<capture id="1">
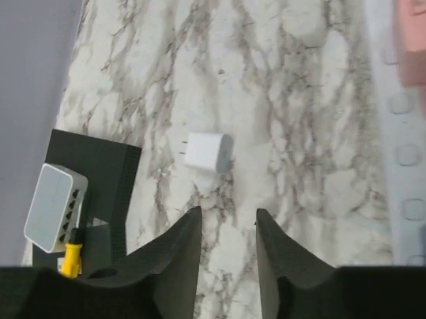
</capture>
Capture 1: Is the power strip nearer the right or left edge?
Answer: left
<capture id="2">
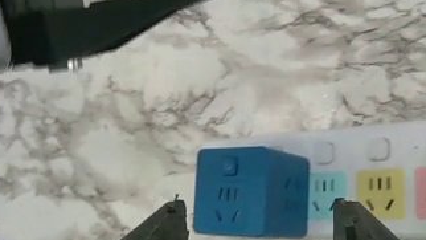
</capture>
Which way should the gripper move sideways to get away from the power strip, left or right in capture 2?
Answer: left
